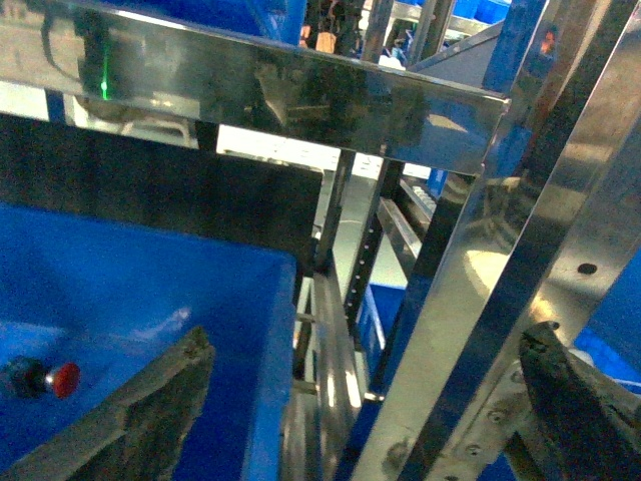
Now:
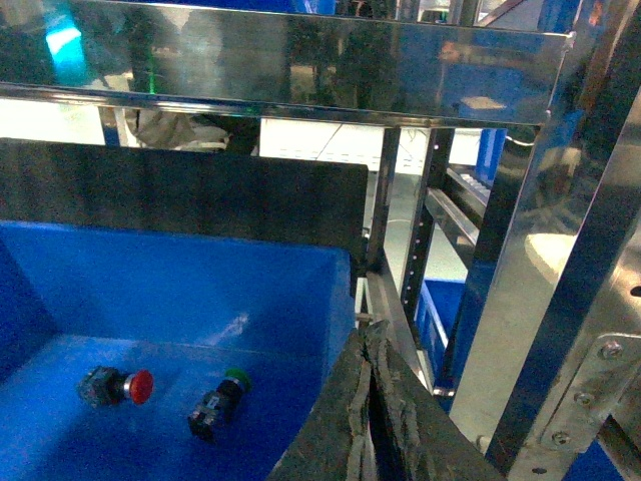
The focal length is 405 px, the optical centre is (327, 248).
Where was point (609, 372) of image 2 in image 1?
[518, 394]
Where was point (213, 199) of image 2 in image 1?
[162, 192]
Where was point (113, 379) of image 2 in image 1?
[34, 371]
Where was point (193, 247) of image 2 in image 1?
[137, 238]
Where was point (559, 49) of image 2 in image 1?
[496, 112]
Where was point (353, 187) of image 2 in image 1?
[305, 195]
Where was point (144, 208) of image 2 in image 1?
[86, 193]
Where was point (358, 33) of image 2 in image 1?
[316, 70]
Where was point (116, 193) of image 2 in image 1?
[56, 174]
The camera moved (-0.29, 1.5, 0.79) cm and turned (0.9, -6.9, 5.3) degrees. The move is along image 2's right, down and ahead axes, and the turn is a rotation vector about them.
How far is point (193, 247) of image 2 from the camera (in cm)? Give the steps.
Same point in image 1: (137, 238)
Lens distortion: small
With the camera's turn undone = (137, 238) rotated by (-0.9, 6.9, -5.3) degrees = (194, 259)
Disparity in y = 259 − 247 = 12 px
Pixels from centre = 259 − 248 = 11 px
Depth = (focal length × move down − pixels from centre × move ahead) / disparity = (405 × 1.5 − 11 × 0.79) / 12 = (607.5 − 8.69) / 12 = 598.81 / 12 = 49.9 cm
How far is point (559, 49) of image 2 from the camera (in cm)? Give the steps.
Same point in image 1: (496, 112)
Lens distortion: small
With the camera's turn undone = (496, 112) rotated by (-0.9, 6.9, -5.3) degrees = (541, 93)
Disparity in y = 93 − 49 = 44 px
Pixels from centre = 93 − 248 = -155 px
Depth = (focal length × move down − pixels from centre × move ahead) / disparity = (405 × 1.5 − (-155) × 0.79) / 44 = (607.5 − (-122.45)) / 44 = 729.95 / 44 = 16.6 cm
